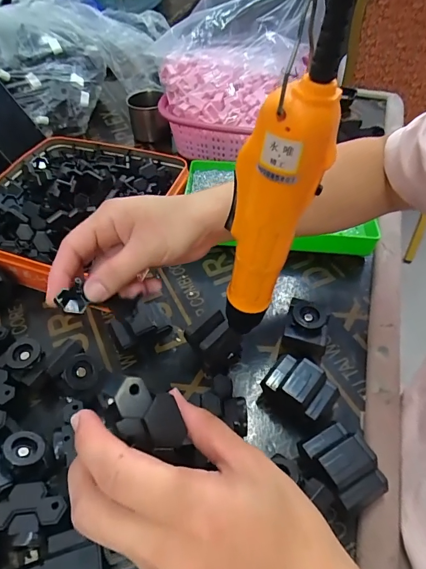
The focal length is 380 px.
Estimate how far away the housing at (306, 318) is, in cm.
38.8
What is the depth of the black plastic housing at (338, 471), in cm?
30.0
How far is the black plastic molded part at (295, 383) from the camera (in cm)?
34.5
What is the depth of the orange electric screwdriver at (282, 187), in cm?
23.1
